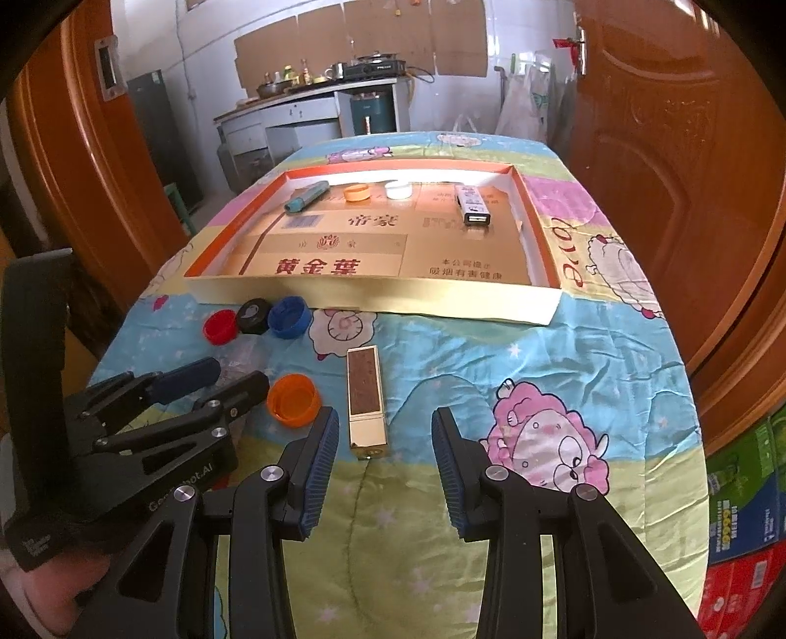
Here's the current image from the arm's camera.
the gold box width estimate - 0.7 inches
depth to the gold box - 5.9 inches
